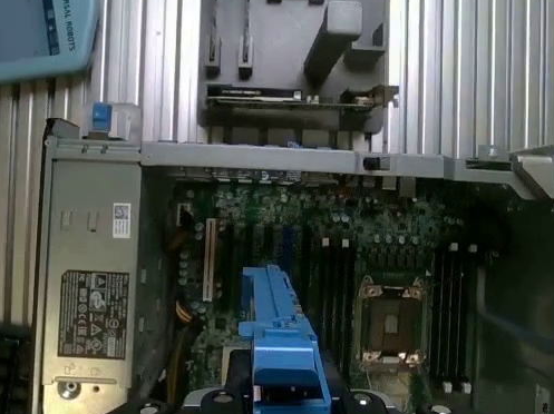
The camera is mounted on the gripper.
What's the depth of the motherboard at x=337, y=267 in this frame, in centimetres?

~47.8 centimetres

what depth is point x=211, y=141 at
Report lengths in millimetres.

~481 millimetres

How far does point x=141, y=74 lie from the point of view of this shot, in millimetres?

~474 millimetres

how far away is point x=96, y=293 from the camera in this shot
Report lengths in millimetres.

~317 millimetres

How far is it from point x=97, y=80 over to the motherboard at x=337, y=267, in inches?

~13.2 inches

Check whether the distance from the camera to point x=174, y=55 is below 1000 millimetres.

Yes

